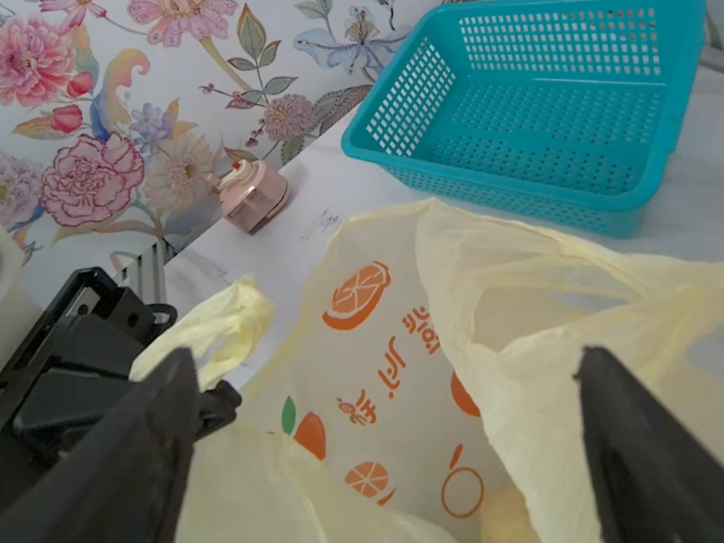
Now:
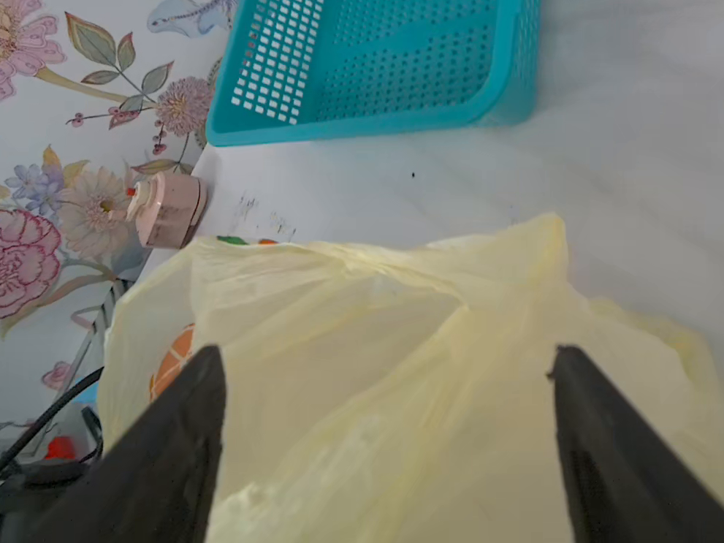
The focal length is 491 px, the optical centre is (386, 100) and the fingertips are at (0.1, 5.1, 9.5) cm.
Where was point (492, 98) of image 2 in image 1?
[640, 200]
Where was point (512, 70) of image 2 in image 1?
[658, 188]
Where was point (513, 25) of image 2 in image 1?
[665, 156]
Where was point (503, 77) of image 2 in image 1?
[651, 190]
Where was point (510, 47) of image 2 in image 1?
[659, 172]
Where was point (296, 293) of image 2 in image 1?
[523, 254]
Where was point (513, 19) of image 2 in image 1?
[665, 153]
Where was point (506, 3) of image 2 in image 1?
[662, 140]
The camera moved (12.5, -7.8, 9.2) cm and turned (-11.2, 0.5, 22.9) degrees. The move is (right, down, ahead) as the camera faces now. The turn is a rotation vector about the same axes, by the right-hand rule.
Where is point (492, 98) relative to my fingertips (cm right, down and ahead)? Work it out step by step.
Match in image 1: (640, 200)
Lens distortion: small
Without the rotation = (640, 200) rotated by (11.2, -0.5, -22.9) degrees = (634, 0)
Disparity in x = 634 - 492 = 142 px
Pixels from centre = 634 - 386 = 248 px
Depth = (focal length · move right - pixels from centre · move ahead) / disparity = (491 · 12.5 - 248 · 9.2) / 142 = (6137.5 - 2281.6) / 142 = 3855.9 / 142 = 27.2 cm
Right of the camera = (x - centre x) · depth / focal length = (492 - 386) · 27.2 / 491 = 5.9 cm
Down from the camera = (y - centre y) · depth / focal length = (98 - 100) · 27.2 / 491 = -0.1 cm
Offset = (right, down, depth) - fingertips = (5.9, -0.1, 27.2) - (0.1, 5.1, 9.5) = (5.8, -5.2, 17.7) cm
Would the fingertips close on that exact spot? no
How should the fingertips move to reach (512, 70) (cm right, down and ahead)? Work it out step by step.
Match in image 1: (658, 188)
Lens distortion: small
Without the rotation = (658, 188) rotated by (11.2, -0.5, -22.9) degrees = (648, -18)
Disparity in x = 648 - 512 = 136 px
Pixels from centre = 648 - 386 = 262 px
Depth = (focal length · move right - pixels from centre · move ahead) / disparity = (491 · 12.5 - 262 · 9.2) / 136 = (6137.5 - 2410.4) / 136 = 3727.1 / 136 = 27.4 cm
Right of the camera ≈ 7.1 cm
Down from the camera ≈ -1.5 cm
Offset = (right, down, depth) - fingertips = (7.1, -1.5, 27.4) - (0.1, 5.1, 9.5) = (7.0, -6.6, 17.9) cm
Would the fingertips close on that exact spot? no
